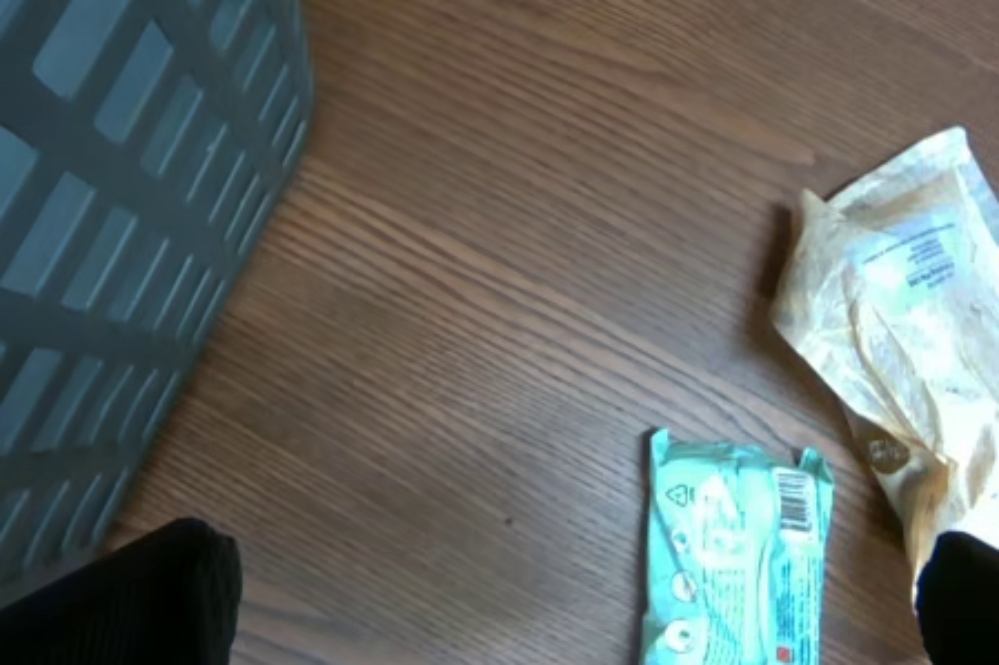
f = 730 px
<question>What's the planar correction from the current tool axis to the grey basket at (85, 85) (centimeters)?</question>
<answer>In the wrist camera view, aligning the jaws with the grey basket at (85, 85) takes a move of 9.5 cm to the left and 5.0 cm up.</answer>
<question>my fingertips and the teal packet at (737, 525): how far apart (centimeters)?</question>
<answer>The separation between the fingertips and the teal packet at (737, 525) measures 21.7 cm.</answer>
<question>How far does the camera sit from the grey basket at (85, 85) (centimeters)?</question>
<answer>The grey basket at (85, 85) lies at roughly 14.1 cm from the camera.</answer>
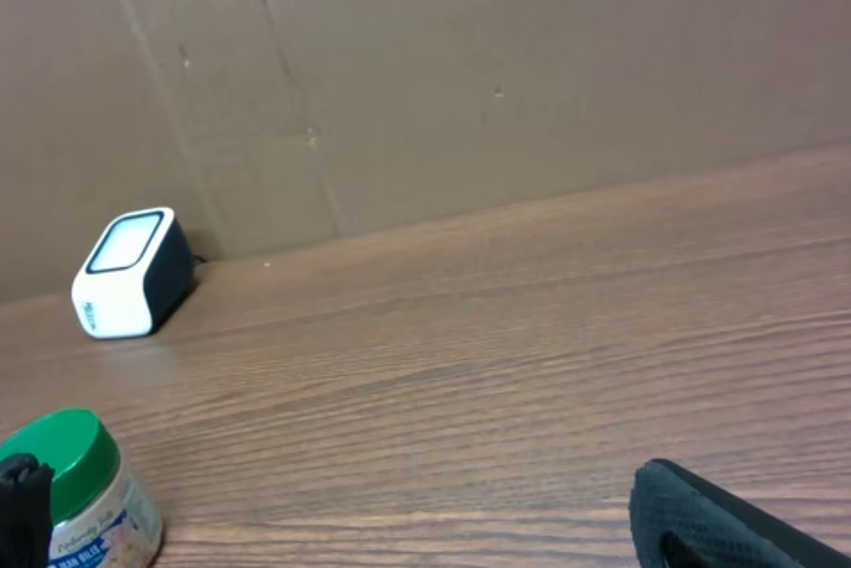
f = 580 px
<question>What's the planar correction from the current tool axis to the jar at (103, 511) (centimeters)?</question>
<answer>In the wrist camera view, aligning the jaws with the jar at (103, 511) takes a move of 12.7 cm to the left and 15.7 cm down.</answer>
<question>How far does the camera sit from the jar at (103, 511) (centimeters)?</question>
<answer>The jar at (103, 511) lies at roughly 28.9 cm from the camera.</answer>
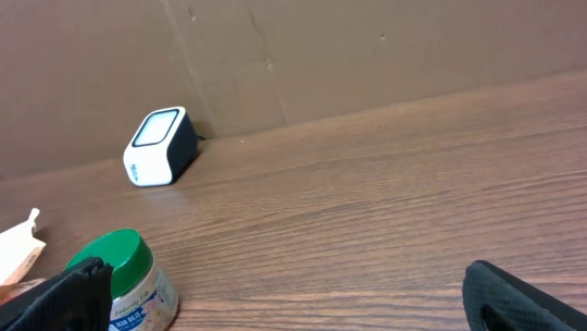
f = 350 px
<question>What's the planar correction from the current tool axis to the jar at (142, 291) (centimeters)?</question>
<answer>In the wrist camera view, aligning the jaws with the jar at (142, 291) takes a move of 12.7 cm to the left and 15.6 cm down.</answer>
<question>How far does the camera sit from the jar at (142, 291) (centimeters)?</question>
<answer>The jar at (142, 291) lies at roughly 28.9 cm from the camera.</answer>
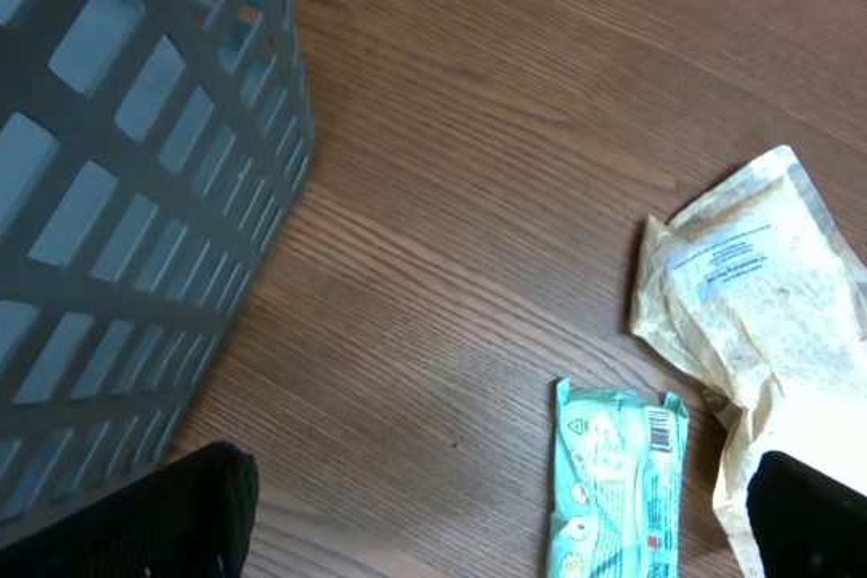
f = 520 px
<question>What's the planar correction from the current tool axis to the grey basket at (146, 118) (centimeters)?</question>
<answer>In the wrist camera view, aligning the jaws with the grey basket at (146, 118) takes a move of 9.4 cm to the left and 5.3 cm up.</answer>
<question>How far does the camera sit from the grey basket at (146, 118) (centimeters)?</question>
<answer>The grey basket at (146, 118) lies at roughly 14.0 cm from the camera.</answer>
